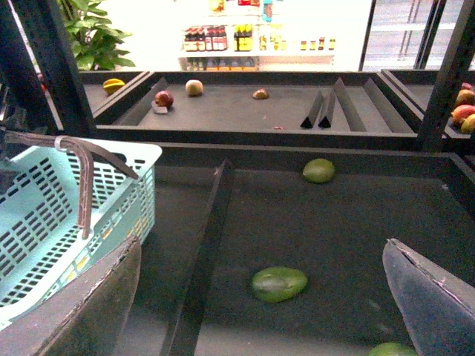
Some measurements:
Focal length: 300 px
- width (the dark green fruit): 6.0 cm
- foreground pick, the basket vs the dark green fruit: the dark green fruit
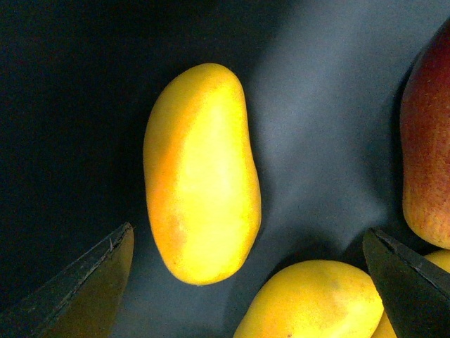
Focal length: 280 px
- width (the mango): 6.0 cm
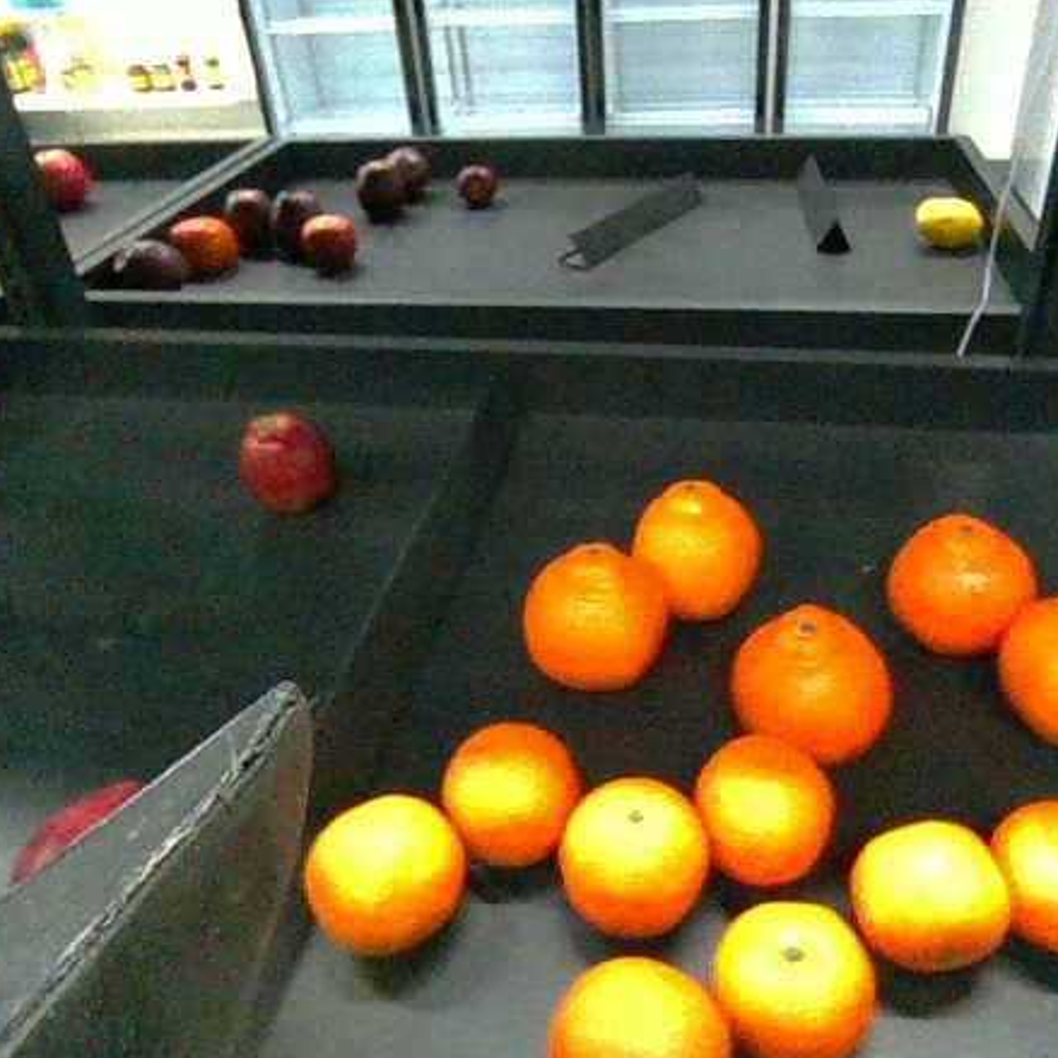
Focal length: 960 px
- width (one of the oranges): 7.8 cm
